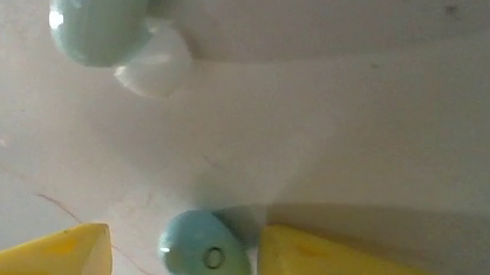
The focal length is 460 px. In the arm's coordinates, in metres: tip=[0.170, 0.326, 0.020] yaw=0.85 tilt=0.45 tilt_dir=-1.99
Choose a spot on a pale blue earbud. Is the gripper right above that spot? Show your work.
Pale blue earbud: at (206, 259)
Where the gripper would land: (184, 245)
Gap right in the image ≈ 0.006 m
Gap up in the image ≈ 0.002 m
Image right, in the arm's axes = (cos(yaw), sin(yaw)) = (cos(0.85), sin(0.85)) = (0.660, 0.751)
Image up, in the arm's axes = (-sin(yaw), cos(yaw)) = (-0.751, 0.660)
Move = gap right * image right + gap up * image up = 0.006 * (0.660, 0.751) + 0.002 * (-0.751, 0.660) = (0.002, 0.006) m
Goal = tip + move = (0.170, 0.326) + (0.002, 0.006) = (0.172, 0.332) m
Length of the move = sqrt(0.002^2 + 0.006^2) = 0.006 m
Lined up (within 0.02 m)? 0.006 < 0.02, so yes
